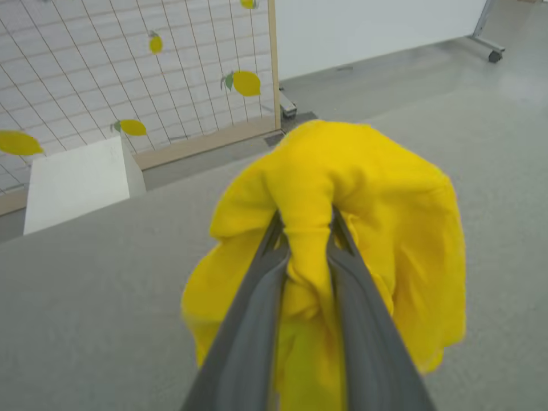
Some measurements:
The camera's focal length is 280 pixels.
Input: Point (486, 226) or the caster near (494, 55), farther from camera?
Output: The caster near (494, 55), it's more distant.
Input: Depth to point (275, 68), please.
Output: The depth is 81 centimeters.
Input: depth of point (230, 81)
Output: I'd say 79 centimeters.
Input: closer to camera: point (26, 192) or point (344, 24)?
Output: Point (26, 192) is closer.
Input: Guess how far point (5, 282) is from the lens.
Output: Looks like 30 centimeters.
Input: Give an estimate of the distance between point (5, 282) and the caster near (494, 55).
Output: Just about 188 centimeters.
